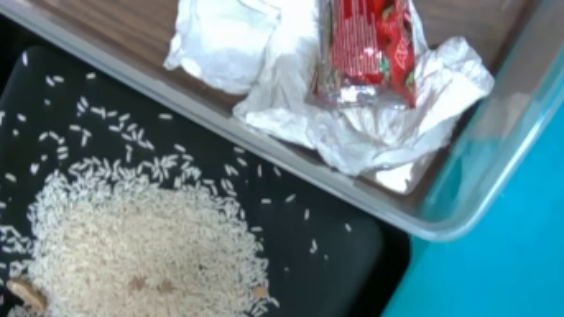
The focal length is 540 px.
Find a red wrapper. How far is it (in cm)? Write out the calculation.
Location: (367, 61)
Opposite edges: (321, 23), (411, 23)
Apparent span = 411 - 321 = 90 px
Real span ~ 4.6 cm
Depth = focal length * real span / apparent span = 540 * 4.6 / 90 = 27.6 cm
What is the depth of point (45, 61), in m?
0.32
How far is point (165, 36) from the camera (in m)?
0.31
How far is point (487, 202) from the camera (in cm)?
21.9
